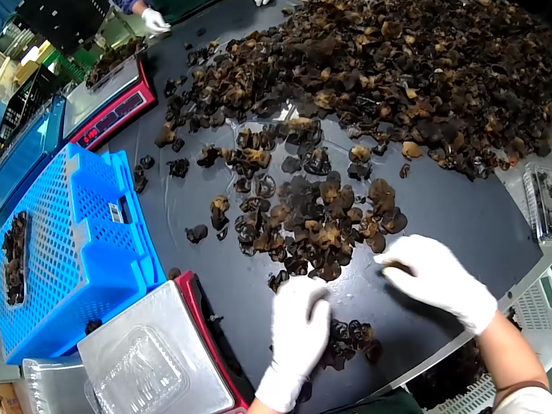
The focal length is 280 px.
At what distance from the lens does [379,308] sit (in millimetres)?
421

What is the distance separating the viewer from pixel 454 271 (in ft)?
0.93

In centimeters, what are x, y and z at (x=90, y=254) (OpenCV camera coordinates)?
(-32.1, 7.2, 40.2)

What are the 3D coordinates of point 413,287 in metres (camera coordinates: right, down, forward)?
(0.164, 0.094, 0.298)

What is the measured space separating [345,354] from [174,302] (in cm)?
28.2

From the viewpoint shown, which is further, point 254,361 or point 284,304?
point 254,361

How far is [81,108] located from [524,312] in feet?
5.25

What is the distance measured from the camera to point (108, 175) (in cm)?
56.2

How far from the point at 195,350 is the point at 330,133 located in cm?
45.9

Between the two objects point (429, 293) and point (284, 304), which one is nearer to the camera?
point (429, 293)

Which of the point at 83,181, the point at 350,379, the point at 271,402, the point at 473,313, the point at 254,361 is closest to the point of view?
the point at 473,313

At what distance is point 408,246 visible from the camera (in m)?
0.33

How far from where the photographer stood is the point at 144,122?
2.242ft

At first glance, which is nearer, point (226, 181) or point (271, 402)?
point (271, 402)

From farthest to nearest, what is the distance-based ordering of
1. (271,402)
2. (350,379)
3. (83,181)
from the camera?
1. (83,181)
2. (350,379)
3. (271,402)

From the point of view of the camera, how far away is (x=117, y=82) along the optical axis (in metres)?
0.62

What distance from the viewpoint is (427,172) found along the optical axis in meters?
0.47

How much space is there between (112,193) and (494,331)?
2.422 ft

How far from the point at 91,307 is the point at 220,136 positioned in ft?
1.48

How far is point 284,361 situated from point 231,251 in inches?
9.54

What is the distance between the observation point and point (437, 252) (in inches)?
12.18

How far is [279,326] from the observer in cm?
34.9

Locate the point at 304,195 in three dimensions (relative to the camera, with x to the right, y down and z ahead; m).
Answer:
(0.046, -0.019, 0.463)
